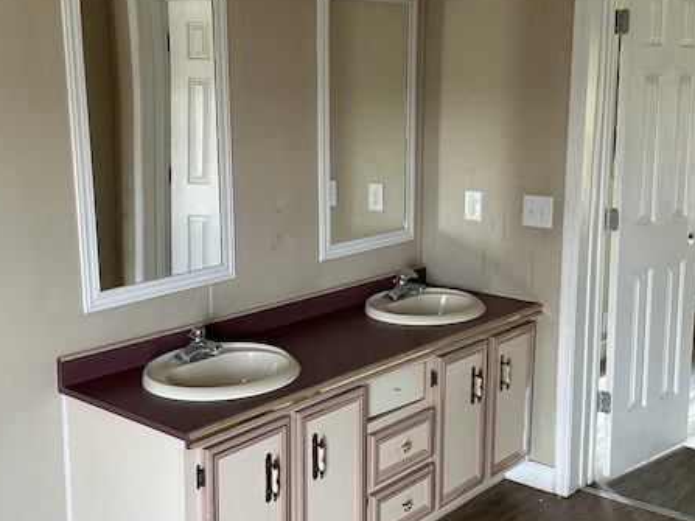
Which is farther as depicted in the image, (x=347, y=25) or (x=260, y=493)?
(x=347, y=25)

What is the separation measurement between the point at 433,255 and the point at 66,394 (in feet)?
5.65

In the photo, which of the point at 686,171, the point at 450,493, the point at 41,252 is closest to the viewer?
the point at 41,252

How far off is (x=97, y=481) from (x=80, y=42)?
117cm

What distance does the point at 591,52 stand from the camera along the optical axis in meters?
3.21

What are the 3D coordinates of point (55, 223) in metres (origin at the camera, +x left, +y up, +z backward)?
(0.77, 0.10, -2.40)

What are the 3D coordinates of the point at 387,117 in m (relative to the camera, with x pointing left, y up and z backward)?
(-0.15, 0.54, -3.47)

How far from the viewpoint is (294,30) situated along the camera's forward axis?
302cm

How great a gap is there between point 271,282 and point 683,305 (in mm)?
1840

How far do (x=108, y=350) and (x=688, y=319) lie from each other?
2520mm

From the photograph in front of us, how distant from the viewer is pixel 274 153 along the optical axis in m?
3.02

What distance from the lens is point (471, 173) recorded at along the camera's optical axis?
3.56 m

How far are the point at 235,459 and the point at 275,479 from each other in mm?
178

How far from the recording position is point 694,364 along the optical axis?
17.1ft

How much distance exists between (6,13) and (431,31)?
179cm

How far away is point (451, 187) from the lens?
143 inches

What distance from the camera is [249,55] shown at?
9.44ft

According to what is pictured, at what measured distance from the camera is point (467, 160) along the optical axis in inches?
140

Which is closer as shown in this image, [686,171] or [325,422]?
[325,422]

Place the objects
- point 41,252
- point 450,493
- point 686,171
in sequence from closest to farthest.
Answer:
point 41,252 < point 450,493 < point 686,171

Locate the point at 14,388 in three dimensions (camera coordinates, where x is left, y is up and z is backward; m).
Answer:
(0.87, -0.33, -2.36)

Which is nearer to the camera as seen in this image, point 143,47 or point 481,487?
point 143,47

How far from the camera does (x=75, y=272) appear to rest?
2.46 meters
